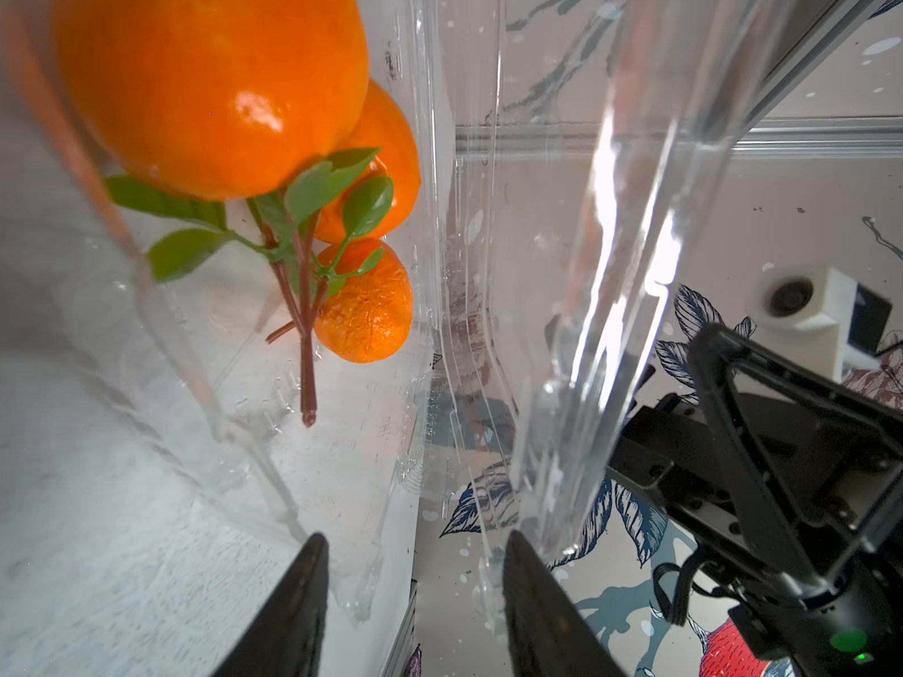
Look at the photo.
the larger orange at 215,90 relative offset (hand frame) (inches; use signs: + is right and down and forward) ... [-1.4, -3.7, 0.7]
